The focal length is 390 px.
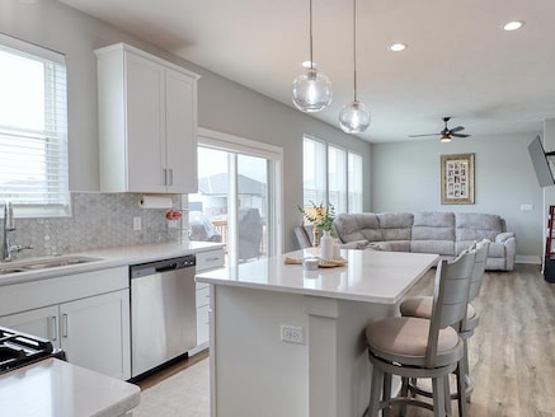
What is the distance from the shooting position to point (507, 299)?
493cm

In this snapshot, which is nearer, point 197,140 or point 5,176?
point 5,176

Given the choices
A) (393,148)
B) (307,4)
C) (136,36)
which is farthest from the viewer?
(393,148)

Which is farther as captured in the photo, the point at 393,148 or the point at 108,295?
the point at 393,148

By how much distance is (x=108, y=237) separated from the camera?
10.9 feet

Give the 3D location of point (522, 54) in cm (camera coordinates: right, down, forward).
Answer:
(241, -151, 368)

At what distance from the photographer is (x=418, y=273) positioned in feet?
6.50

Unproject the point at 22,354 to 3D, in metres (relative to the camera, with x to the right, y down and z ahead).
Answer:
(-0.58, 0.34, 0.94)

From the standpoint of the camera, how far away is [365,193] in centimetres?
912

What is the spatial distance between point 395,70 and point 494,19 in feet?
4.27

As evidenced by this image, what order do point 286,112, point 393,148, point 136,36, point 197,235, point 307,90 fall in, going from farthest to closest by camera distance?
1. point 393,148
2. point 286,112
3. point 197,235
4. point 136,36
5. point 307,90

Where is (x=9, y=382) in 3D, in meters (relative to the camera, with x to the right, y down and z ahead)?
(-0.54, 0.35, 0.84)

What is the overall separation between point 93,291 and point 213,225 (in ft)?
6.87

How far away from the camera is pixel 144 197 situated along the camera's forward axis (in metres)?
3.42

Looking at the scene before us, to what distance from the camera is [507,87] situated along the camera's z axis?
4749 millimetres

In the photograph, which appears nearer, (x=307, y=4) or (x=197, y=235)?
(x=307, y=4)

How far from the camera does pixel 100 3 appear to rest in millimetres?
3013

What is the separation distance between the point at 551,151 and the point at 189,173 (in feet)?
19.1

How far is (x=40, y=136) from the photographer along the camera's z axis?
295 centimetres

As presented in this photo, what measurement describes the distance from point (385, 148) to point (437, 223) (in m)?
2.36

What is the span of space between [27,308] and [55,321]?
0.18 m

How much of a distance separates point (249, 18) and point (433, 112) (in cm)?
405

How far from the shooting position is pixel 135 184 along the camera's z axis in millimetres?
3138
